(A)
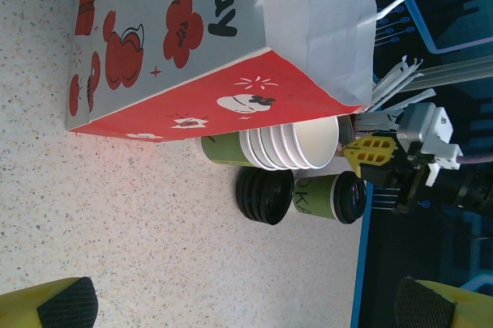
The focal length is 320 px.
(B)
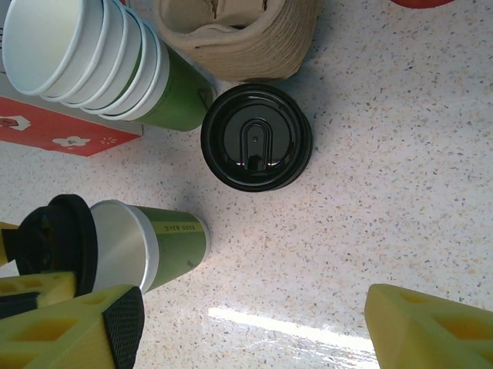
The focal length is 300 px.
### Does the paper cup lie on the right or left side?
left

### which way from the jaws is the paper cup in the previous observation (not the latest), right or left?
right

